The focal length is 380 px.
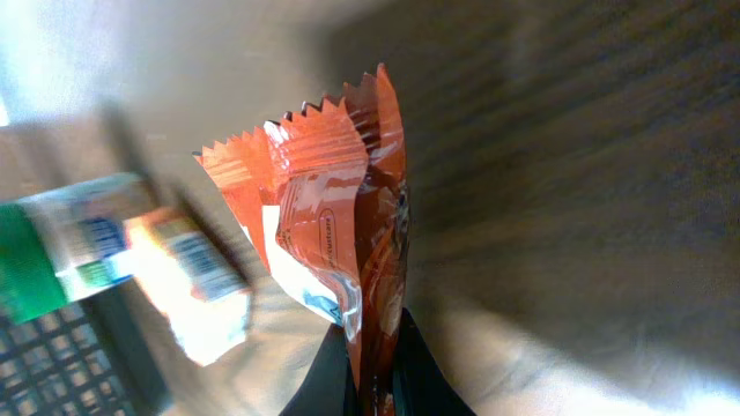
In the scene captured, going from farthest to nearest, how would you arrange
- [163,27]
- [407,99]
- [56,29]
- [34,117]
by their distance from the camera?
[34,117], [56,29], [163,27], [407,99]

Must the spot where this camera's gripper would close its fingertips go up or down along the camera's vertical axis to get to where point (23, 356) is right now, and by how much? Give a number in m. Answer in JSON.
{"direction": "down", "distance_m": 0.128}

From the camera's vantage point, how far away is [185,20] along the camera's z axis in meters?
0.142

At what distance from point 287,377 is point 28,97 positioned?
1.612ft

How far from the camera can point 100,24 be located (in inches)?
8.06

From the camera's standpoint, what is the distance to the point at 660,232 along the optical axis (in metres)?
0.062

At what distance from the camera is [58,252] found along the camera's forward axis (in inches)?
7.62

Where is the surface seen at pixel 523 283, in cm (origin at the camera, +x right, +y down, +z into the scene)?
(3.4, 1.7, 8.2)

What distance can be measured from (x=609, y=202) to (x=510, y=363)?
0.157ft

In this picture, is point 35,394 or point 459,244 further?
point 35,394

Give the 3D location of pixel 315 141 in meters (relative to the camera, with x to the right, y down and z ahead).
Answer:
(-0.011, -0.014, 0.080)

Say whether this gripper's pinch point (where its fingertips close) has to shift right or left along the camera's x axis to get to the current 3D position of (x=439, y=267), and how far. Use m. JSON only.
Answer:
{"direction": "right", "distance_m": 0.019}

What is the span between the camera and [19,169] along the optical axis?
76.8 centimetres

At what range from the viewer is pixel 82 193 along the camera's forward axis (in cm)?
21.0

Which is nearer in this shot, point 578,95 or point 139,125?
point 578,95

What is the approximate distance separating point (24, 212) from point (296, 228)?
0.642 ft

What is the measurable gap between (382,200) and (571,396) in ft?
0.205

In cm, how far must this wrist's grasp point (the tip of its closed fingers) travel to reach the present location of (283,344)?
9.7

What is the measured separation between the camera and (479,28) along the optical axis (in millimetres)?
71

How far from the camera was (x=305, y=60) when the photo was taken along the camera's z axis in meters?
0.105

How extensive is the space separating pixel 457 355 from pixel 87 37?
0.272m

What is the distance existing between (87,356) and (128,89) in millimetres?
389

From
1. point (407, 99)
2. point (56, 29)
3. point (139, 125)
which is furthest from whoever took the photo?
point (56, 29)

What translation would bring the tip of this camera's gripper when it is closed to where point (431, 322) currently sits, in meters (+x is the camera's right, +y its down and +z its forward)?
(0.019, -0.002, 0.011)

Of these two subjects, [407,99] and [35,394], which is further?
[35,394]

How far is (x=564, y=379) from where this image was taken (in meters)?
0.083

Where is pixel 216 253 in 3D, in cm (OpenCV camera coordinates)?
(-7.5, 2.4, 18.7)
